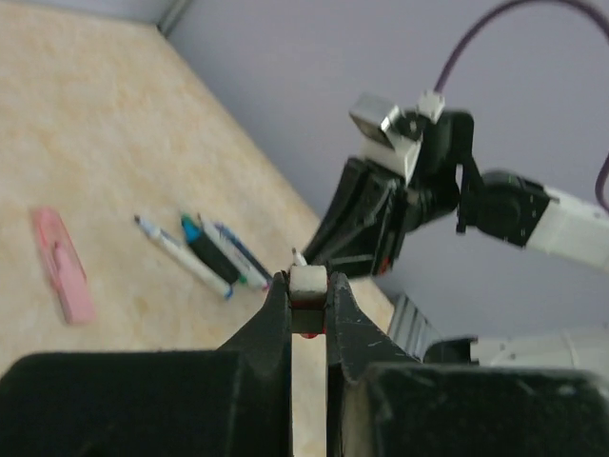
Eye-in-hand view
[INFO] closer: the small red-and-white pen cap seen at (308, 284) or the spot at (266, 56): the small red-and-white pen cap seen at (308, 284)
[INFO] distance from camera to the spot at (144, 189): 20 inches
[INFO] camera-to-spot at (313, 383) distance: 20 inches
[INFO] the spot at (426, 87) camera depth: 28 inches
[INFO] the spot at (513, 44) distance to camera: 25 inches
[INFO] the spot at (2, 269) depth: 13 inches
